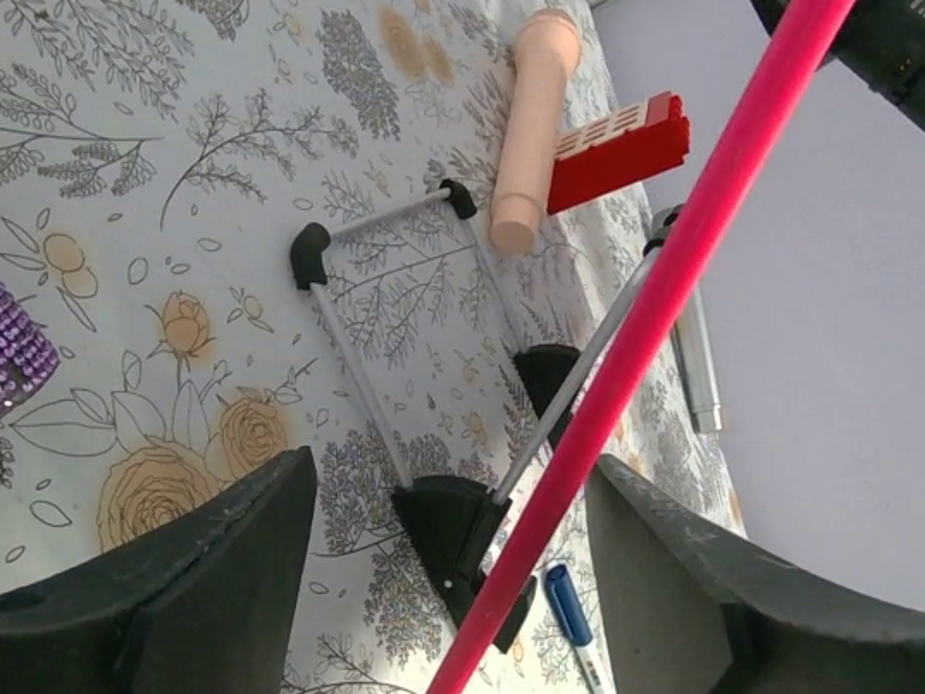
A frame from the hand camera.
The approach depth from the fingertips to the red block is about 33.6 centimetres.
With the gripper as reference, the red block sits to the right.
